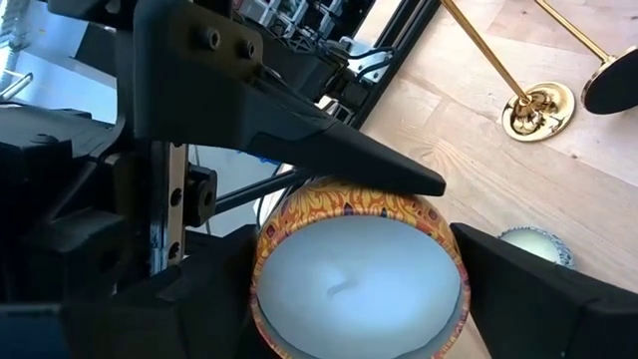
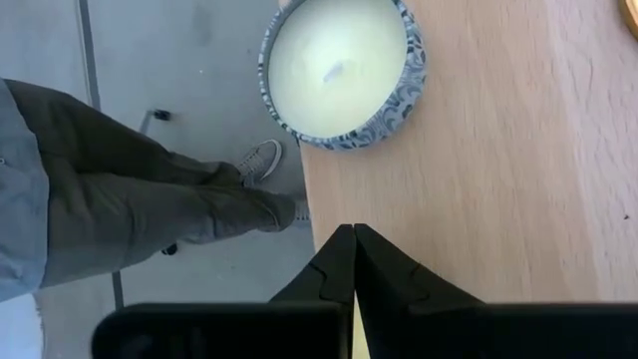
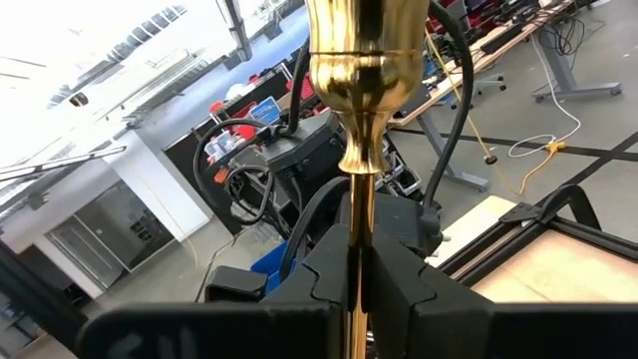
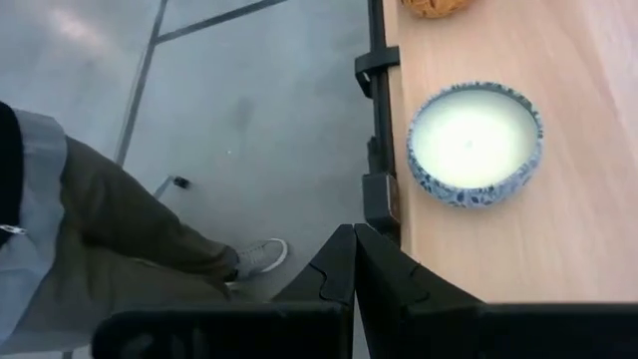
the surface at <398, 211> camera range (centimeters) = 29.0
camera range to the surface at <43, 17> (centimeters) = 266.6
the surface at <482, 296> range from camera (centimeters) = 15.6
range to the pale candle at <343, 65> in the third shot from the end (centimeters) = 11.1
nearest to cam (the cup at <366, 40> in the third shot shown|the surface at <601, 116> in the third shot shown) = cup at <366, 40> in the third shot shown
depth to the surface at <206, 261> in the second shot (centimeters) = 134.1
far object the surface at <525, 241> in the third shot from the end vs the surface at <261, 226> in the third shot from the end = surface at <261, 226> in the third shot from the end
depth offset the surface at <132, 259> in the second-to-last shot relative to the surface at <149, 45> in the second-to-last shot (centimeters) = 125.8
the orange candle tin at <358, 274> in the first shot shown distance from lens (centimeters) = 9.0
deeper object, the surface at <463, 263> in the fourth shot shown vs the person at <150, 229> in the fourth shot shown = person at <150, 229> in the fourth shot shown
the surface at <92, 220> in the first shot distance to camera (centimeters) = 8.4
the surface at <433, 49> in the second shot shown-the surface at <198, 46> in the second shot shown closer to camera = surface at <433, 49> in the second shot shown
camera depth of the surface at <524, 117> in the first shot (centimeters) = 34.0
